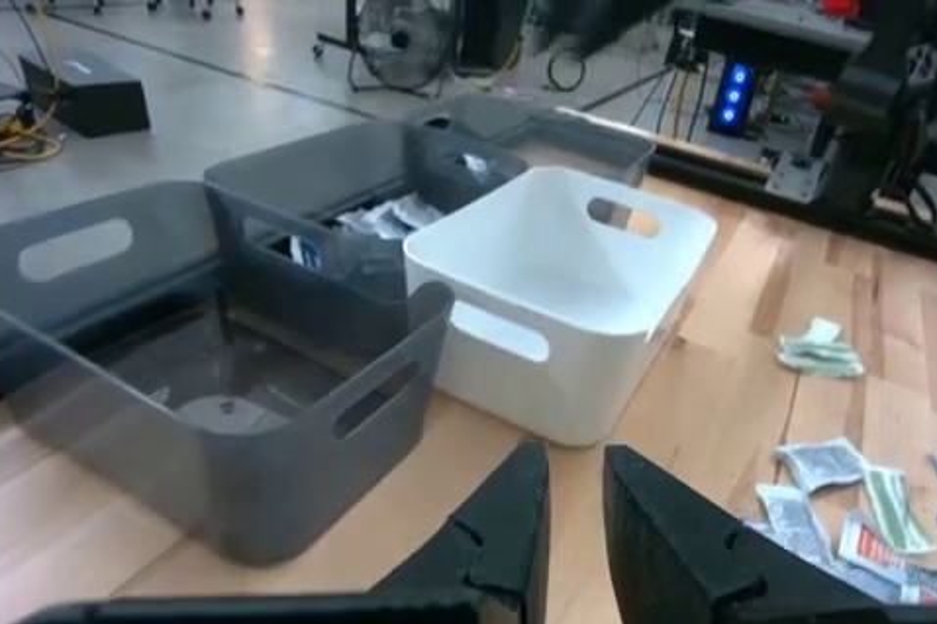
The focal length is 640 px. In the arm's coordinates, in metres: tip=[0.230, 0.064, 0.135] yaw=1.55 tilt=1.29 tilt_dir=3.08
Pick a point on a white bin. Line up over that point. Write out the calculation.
White bin: pixel (557, 295)
Where the gripper would land: below the picture
Error right in the picture ≈ 0.037 m
Error up in the picture ≈ 0.348 m
Picture right, in the arm's axes = (cos(yaw), sin(yaw)) = (cos(1.55), sin(1.55)) = (0.021, 1.000)
Picture up, in the arm's axes = (-sin(yaw), cos(yaw)) = (-1.000, 0.021)
Move = error right × picture right + error up × picture up = 0.037 × (0.021, 1.000) + 0.348 × (-1.000, 0.021) = (-0.347, 0.044) m
Goal = tip + move = (0.230, 0.064) + (-0.347, 0.044) = (-0.117, 0.108) m
Distance to move = √((-0.347)² + 0.044²) = 0.350 m
Lined up before moving (within 0.02 m)? 0.350 ≥ 0.02, so no
